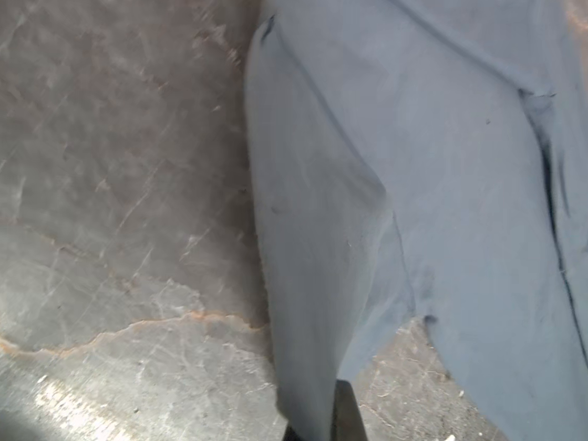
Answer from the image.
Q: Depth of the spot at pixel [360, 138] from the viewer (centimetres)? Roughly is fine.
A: 24 cm.
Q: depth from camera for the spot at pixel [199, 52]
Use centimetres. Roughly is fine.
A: 20 cm.
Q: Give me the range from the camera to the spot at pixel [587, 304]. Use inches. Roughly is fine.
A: 16 in.
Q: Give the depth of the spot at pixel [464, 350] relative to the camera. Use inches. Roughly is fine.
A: 12 in.
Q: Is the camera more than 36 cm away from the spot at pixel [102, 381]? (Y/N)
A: N.
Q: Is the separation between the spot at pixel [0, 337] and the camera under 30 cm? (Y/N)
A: Y.
